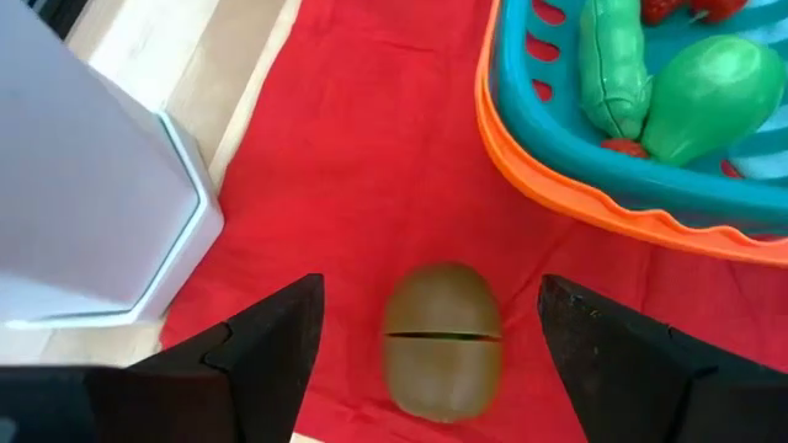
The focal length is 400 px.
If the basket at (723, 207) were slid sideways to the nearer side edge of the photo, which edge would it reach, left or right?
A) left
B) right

B

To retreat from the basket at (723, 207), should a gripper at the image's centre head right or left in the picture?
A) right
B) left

B

